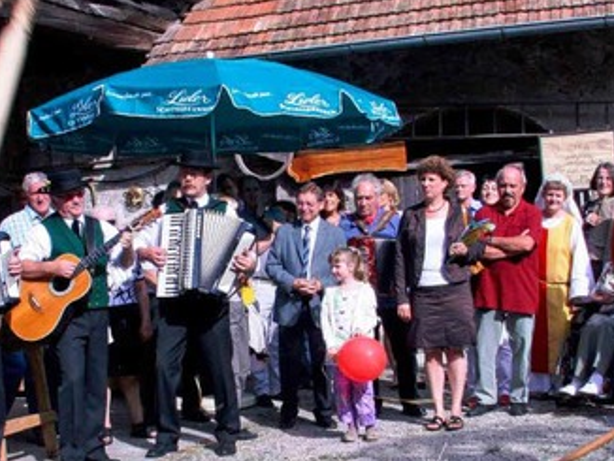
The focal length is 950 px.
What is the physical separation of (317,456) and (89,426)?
1.60 meters

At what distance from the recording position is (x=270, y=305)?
910 centimetres

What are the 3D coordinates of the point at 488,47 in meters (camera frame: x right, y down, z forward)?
(2.09, -2.10, 11.45)

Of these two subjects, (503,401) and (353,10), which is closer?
(503,401)

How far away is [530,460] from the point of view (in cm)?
604

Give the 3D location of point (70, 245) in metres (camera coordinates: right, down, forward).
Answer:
(-1.64, 0.10, 6.47)

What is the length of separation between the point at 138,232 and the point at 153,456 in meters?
1.65

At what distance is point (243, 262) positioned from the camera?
6927 millimetres

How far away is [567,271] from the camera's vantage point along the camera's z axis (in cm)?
815

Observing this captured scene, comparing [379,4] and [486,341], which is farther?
[379,4]

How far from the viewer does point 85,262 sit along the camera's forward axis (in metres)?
6.41

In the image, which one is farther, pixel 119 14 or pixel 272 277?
pixel 119 14

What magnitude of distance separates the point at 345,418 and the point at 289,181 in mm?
5149

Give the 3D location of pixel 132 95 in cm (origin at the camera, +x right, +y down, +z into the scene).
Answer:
(-142, -110, 773)

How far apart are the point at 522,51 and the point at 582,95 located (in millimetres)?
846

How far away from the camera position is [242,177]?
39.0ft

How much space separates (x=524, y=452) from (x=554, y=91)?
6047 millimetres

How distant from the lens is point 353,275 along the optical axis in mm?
7534

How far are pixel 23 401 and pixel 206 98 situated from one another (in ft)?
13.0

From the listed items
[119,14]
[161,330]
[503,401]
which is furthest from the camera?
[119,14]

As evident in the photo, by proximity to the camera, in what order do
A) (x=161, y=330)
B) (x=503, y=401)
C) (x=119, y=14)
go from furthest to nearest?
(x=119, y=14) → (x=503, y=401) → (x=161, y=330)

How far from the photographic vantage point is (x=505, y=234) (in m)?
7.75

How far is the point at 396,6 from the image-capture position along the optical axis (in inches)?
451
